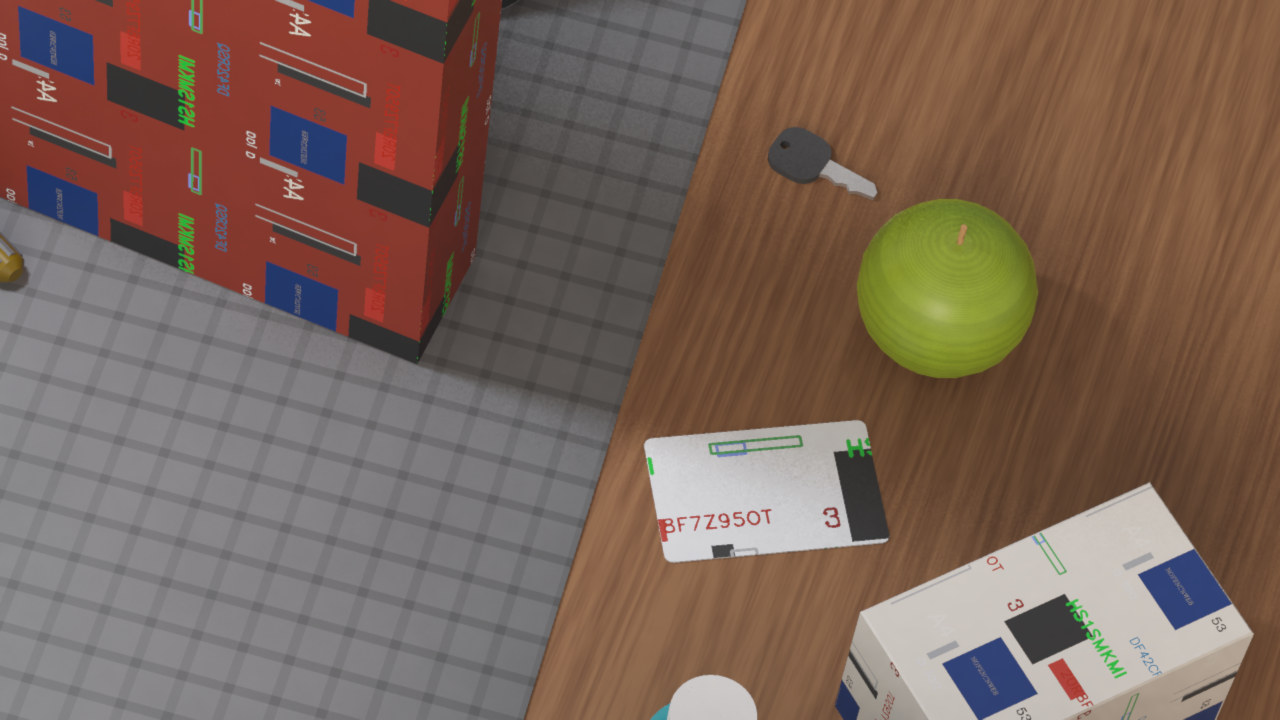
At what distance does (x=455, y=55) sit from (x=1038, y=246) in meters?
0.309

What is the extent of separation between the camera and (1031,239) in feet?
5.539

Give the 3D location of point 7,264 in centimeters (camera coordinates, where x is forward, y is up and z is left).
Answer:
(162.2, 3.6, 24.0)

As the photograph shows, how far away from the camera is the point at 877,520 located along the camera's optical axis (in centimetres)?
161.2

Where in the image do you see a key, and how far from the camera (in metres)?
[813, 162], 1.695 metres

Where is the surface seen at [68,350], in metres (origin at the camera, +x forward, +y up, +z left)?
(1.619, 0.004, 0.216)

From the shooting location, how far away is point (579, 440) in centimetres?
161.8

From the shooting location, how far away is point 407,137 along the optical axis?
151.1cm

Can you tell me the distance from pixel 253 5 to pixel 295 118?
5.9cm

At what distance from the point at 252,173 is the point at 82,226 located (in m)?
0.107

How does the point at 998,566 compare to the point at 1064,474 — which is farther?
the point at 1064,474

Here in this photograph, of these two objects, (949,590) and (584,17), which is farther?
(584,17)

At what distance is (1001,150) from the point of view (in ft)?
5.611

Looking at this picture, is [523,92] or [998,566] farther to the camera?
[523,92]

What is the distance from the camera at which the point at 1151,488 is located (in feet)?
5.072

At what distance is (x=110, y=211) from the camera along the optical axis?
64.13 inches

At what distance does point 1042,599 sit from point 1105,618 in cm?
2.3

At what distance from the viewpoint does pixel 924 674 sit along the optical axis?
1496mm
